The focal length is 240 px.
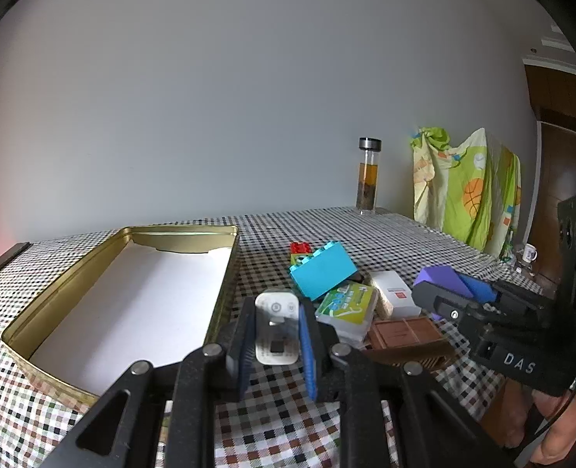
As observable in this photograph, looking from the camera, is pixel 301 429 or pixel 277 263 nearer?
pixel 301 429

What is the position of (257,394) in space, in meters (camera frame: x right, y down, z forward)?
(-0.021, 0.117, 0.145)

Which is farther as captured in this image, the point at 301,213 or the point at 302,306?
the point at 301,213

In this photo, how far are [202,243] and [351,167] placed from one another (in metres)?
0.496

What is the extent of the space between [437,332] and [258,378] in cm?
17.5

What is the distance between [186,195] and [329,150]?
1.288 ft

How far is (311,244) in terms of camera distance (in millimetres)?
421

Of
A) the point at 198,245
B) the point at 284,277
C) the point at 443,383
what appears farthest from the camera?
the point at 198,245

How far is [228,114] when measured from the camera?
491mm

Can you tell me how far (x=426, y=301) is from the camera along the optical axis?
0.139 metres

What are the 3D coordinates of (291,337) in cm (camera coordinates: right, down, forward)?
(0.2, 5.1, 10.9)

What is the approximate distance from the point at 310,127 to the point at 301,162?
0.099 meters

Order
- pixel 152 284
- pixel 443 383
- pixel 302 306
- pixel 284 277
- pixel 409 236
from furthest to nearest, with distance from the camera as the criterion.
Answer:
pixel 409 236, pixel 284 277, pixel 152 284, pixel 443 383, pixel 302 306

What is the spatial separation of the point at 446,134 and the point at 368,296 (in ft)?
2.829

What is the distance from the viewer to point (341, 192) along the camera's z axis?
677 millimetres

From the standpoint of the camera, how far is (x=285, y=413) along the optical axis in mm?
130

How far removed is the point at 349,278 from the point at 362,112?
0.556 m

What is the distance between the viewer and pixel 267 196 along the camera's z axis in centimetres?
59.5

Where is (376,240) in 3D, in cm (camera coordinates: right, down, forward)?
(18.0, 1.2, 45.8)

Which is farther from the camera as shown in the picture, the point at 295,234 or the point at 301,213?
the point at 301,213

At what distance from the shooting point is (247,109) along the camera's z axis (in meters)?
0.504

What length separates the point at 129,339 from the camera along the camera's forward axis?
16.8 cm

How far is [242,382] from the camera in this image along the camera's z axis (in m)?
0.065
